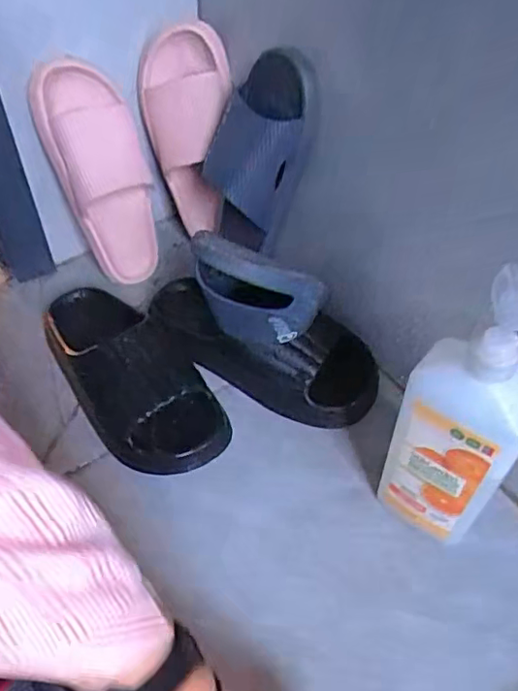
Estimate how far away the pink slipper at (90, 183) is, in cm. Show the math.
Edge pixels: (57, 60), (146, 281)
Real span parallel to the image plane ≈ 27.3 cm
Span in the image = √((146 − 57)² + (281 − 60)²) = 238 px
Focal length ≈ 570 px
Depth = focal length × real span / span in the image = 570 × 27.3 / 238 = 65.4 cm
